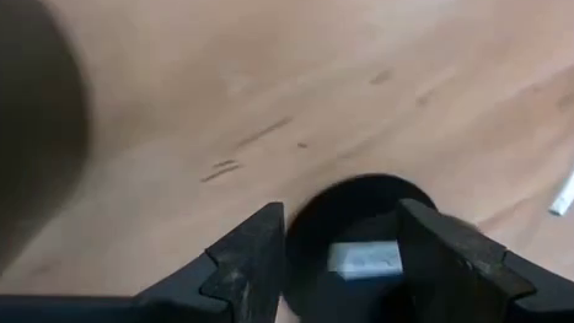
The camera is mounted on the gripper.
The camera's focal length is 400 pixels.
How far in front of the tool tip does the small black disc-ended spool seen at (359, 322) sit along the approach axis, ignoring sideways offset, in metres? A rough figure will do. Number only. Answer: 0.03
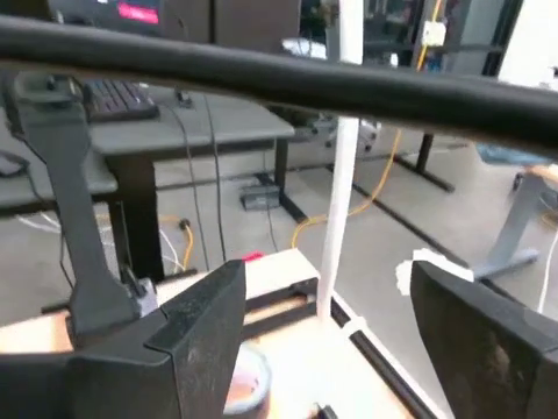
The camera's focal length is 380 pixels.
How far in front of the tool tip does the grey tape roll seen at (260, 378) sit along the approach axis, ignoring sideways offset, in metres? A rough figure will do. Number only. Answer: 0.29
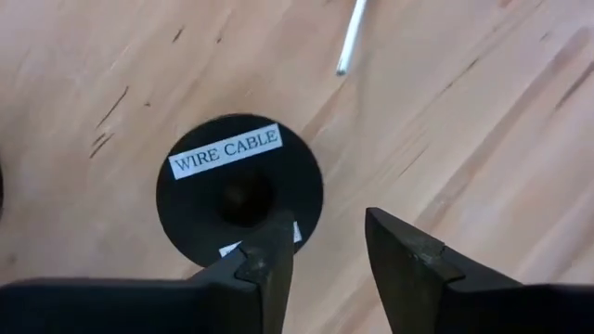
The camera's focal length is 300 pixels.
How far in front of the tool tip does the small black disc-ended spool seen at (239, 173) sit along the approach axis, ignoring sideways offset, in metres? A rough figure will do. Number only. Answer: 0.02
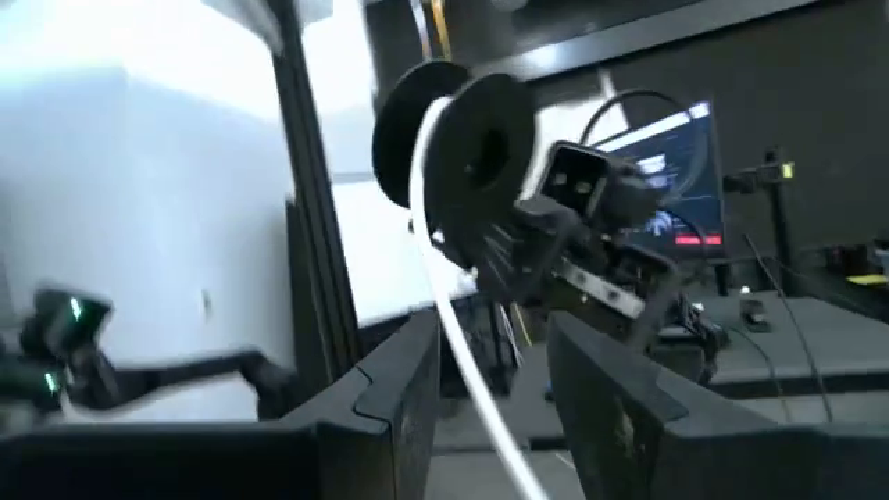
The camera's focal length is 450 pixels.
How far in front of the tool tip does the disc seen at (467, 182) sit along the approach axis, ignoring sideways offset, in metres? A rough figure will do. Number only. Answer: 0.12
